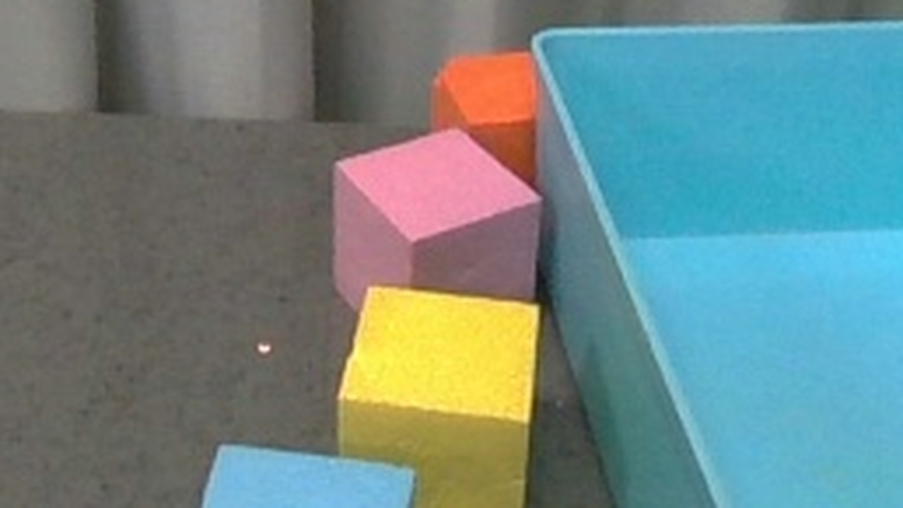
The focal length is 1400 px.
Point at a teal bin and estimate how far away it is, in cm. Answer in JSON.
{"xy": [848, 250], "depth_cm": 60.7}
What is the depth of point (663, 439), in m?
0.40
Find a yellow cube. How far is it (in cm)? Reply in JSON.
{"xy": [435, 390], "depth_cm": 44.1}
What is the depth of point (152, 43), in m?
0.73
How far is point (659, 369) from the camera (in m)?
0.40
